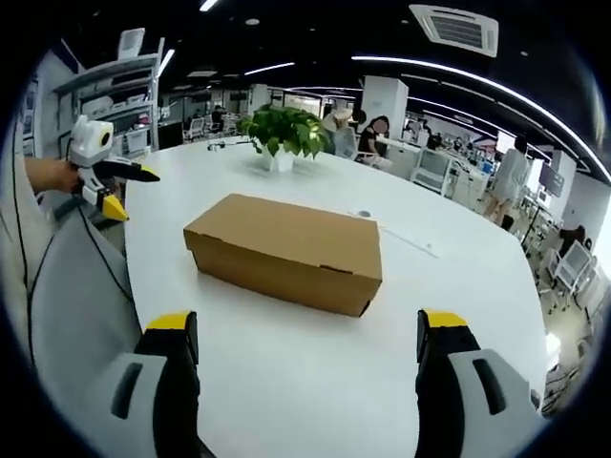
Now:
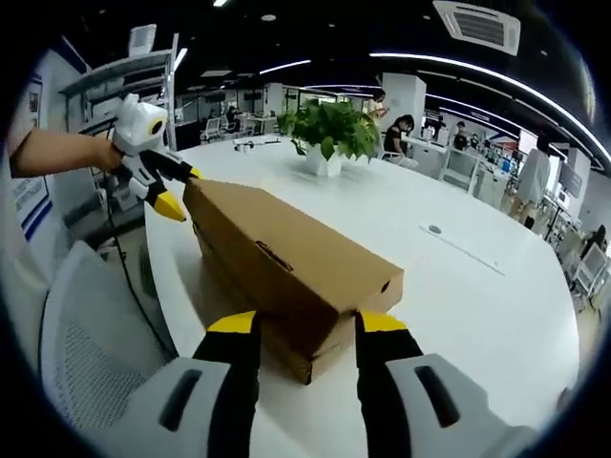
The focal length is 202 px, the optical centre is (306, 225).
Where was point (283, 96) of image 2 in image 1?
[267, 97]
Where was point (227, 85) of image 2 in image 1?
[213, 85]
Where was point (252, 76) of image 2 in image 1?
[238, 77]
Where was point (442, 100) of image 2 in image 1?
[425, 103]
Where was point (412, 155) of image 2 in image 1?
[388, 155]
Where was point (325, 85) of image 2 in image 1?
[309, 87]
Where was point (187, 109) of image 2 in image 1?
[173, 108]
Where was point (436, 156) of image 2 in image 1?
[411, 156]
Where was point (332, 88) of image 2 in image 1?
[317, 90]
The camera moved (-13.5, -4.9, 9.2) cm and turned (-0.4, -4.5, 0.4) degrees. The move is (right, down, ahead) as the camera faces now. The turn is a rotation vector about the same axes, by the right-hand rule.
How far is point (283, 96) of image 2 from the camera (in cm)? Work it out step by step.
In image 1: (267, 97)
Lens distortion: too large to triangulate
Depth ≈ 565.5 cm
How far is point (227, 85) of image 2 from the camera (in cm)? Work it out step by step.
In image 1: (213, 85)
Lens distortion: too large to triangulate
Depth ≈ 492.5 cm
